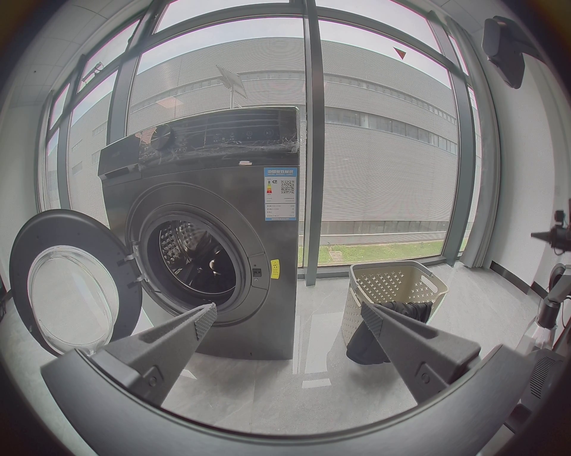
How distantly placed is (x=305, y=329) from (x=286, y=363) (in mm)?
203

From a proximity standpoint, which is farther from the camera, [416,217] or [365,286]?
[416,217]

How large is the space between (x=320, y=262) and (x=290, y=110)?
1010 mm

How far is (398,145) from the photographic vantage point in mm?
849

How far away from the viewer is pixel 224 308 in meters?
0.41

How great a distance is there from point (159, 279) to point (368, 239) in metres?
1.23

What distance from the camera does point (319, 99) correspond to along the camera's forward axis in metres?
0.66

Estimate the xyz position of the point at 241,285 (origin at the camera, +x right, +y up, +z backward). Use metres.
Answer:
(-0.114, -0.154, -0.388)

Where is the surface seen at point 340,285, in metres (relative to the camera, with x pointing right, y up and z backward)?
(0.385, -0.400, -0.999)

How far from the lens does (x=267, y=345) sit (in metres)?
0.47

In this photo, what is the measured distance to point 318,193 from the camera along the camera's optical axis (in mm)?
822

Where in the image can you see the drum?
[189,261]

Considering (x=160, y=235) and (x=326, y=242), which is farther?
(x=326, y=242)

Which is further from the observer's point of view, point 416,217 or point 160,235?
point 416,217

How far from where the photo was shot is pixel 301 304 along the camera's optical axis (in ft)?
2.78

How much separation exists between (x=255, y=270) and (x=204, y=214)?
0.18m

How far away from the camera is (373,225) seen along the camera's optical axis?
1.04 metres

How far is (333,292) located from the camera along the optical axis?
0.94 metres
